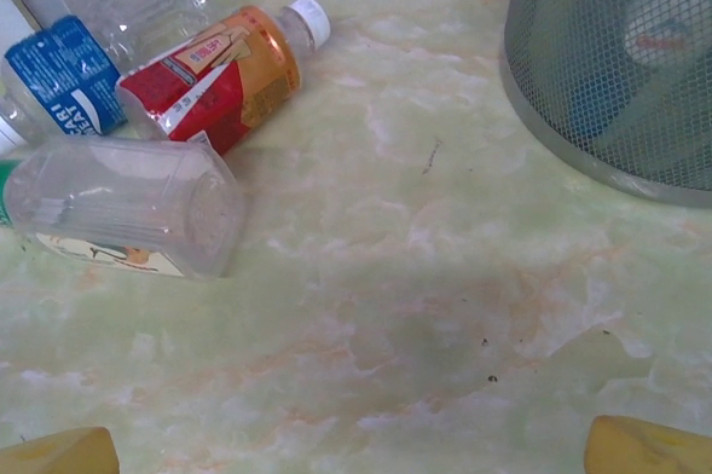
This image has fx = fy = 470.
If the blue-labelled bottle at (65, 86) were in the middle of the frame, which direction, right or left, would the camera turn to put the orange bottle at (216, 80) there instead?
Answer: Right
If you packed items into a bag while scanning the picture left to right, would the orange bottle at (216, 80) go in after the blue-labelled bottle at (65, 86)?
Answer: Yes
